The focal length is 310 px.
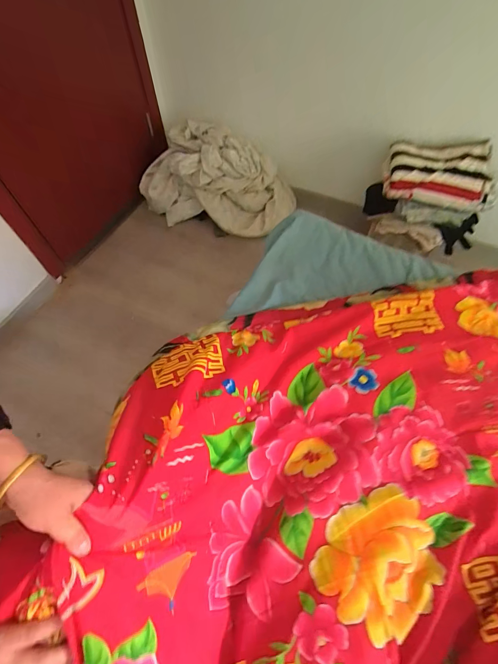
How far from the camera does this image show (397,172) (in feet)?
3.453

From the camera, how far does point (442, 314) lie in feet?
2.518

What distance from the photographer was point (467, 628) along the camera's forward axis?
495mm

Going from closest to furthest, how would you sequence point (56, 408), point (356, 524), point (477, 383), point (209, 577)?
point (209, 577)
point (356, 524)
point (477, 383)
point (56, 408)

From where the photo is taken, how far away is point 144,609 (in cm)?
36.8

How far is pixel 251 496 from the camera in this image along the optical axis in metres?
0.550

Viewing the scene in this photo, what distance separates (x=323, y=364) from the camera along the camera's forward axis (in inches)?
27.85

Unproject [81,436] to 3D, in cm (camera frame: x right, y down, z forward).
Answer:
(-56.3, 34.9, 105.5)

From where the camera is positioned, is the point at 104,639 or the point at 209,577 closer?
the point at 104,639

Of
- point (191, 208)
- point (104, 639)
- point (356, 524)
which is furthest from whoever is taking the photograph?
point (191, 208)

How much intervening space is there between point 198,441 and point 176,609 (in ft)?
0.685

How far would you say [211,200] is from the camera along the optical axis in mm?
1383

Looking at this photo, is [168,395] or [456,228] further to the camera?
[456,228]

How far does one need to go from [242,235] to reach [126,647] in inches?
53.60

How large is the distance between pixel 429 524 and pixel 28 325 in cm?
149.7

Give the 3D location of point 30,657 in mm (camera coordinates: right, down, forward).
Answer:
(-230, 343, 332)

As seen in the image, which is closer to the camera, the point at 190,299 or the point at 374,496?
the point at 374,496

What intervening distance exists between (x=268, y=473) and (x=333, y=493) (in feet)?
0.388

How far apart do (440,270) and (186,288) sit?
93.7 cm

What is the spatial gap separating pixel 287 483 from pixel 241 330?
0.330 metres

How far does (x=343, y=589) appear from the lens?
477mm

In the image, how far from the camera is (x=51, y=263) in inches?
49.16

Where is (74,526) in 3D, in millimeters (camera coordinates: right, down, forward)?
(-187, 208, 337)
